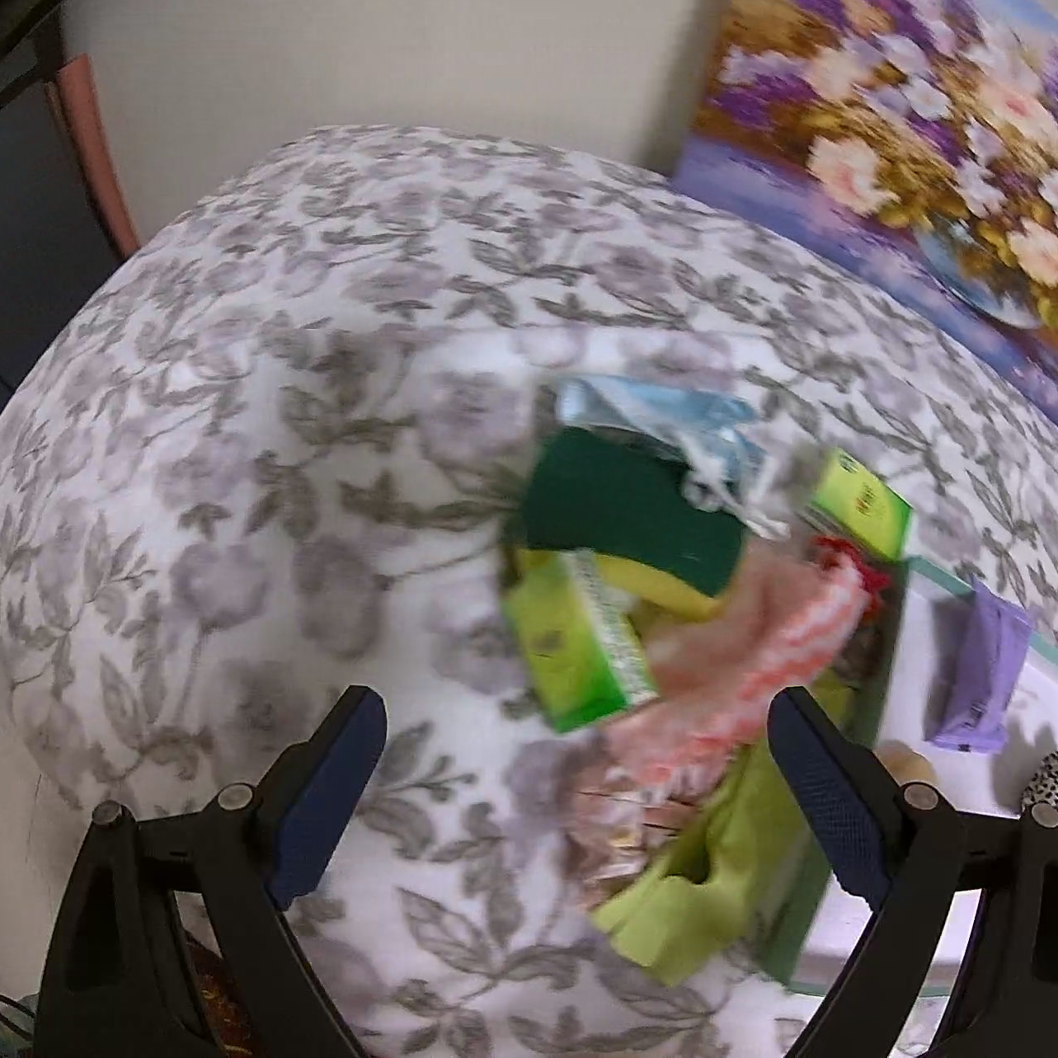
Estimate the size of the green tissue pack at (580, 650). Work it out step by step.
True span ≈ 6.3 cm
Edges: (546, 561), (606, 716)
Span in pixels = √((606 − 546)² + (716 − 561)²) = 166 px
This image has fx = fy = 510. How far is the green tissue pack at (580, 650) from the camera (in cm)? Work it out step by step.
Depth = focal length × true span / span in pixels = 510 × 6.3 / 166 = 19.4 cm
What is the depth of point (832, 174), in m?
0.317
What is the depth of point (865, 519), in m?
0.245
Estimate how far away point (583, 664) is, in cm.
18.5
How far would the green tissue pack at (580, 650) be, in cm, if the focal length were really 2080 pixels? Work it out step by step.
Depth = focal length × true span / span in pixels = 2080 × 6.3 / 166 = 78.9 cm
